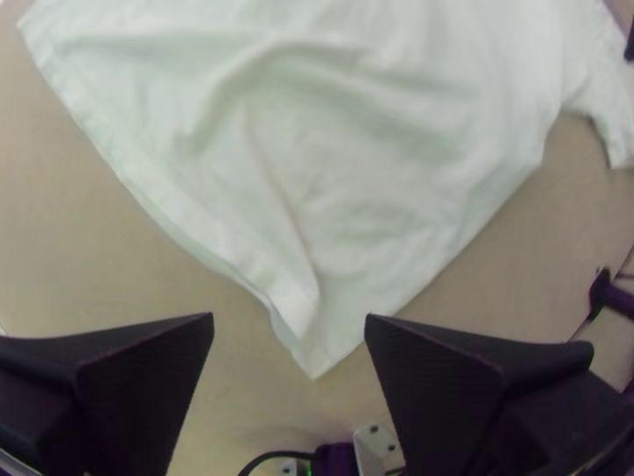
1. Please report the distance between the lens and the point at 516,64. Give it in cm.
Somewhere near 18.8 cm.
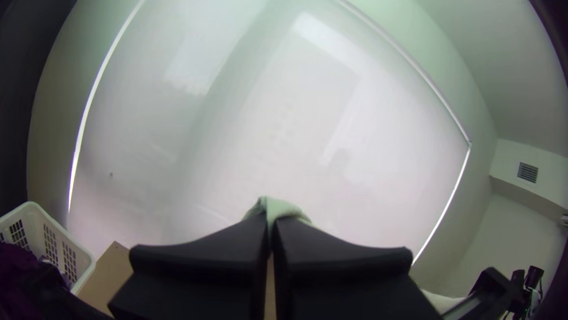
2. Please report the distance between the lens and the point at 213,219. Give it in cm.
Somewhere near 71.2 cm.
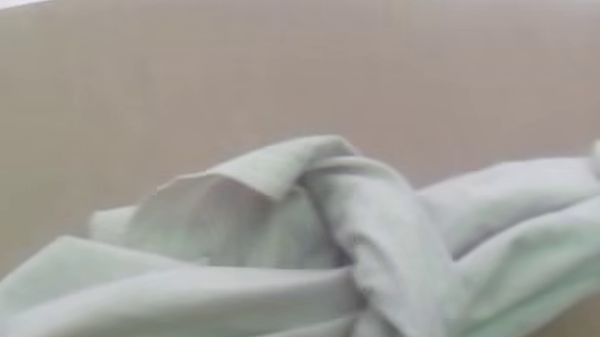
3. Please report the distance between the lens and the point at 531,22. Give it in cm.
Somewhere near 46.4 cm.
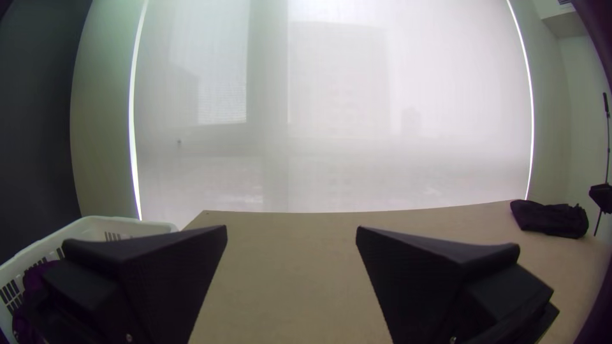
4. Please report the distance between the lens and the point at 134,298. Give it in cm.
Somewhere near 4.1 cm.
